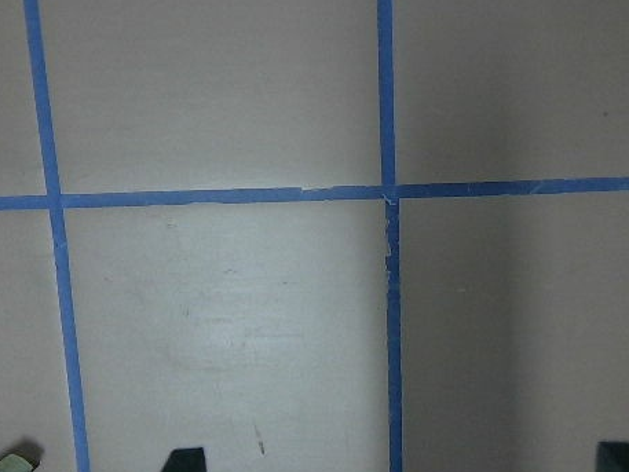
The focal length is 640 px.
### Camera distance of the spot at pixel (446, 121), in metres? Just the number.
0.437

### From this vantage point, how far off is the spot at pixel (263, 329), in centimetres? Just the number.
47.4

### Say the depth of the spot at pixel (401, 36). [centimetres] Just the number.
42.8

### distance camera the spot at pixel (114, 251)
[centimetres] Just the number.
46.9

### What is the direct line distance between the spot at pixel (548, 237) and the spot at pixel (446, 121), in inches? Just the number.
4.4

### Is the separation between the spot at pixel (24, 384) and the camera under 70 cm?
Yes

